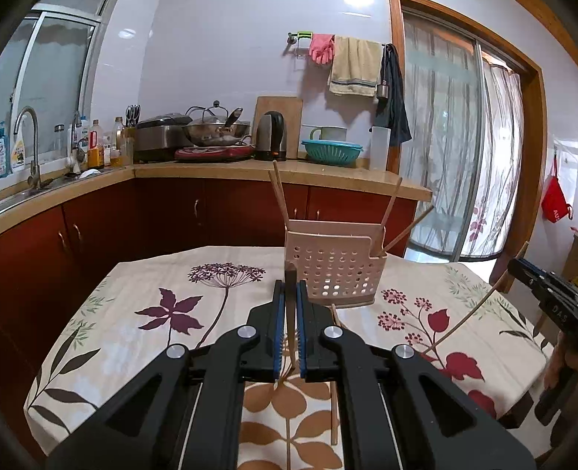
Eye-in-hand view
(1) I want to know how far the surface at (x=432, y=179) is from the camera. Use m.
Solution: roughly 1.309 m
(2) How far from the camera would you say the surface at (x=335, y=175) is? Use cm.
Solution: roughly 68.6 cm
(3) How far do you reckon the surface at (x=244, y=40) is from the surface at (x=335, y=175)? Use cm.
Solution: roughly 110.1 cm
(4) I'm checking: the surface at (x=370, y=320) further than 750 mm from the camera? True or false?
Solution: false
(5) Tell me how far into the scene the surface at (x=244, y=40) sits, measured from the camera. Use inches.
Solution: roughly 38.4 in
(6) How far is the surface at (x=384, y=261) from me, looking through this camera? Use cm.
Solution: roughly 38.0 cm
